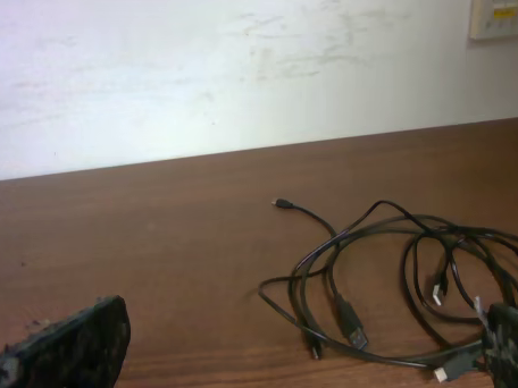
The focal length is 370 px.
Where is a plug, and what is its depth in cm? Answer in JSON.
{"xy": [349, 321], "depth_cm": 28.8}
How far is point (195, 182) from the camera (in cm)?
53.9
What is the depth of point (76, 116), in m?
0.57
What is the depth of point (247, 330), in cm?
29.9
